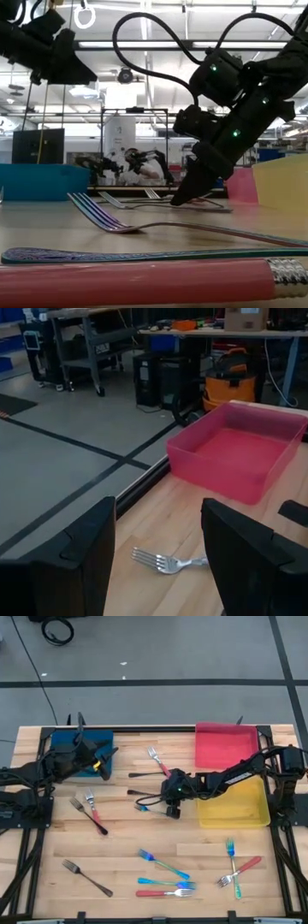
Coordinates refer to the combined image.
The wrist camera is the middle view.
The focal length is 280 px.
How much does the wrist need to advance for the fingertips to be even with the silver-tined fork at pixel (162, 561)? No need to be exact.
about 21 centimeters
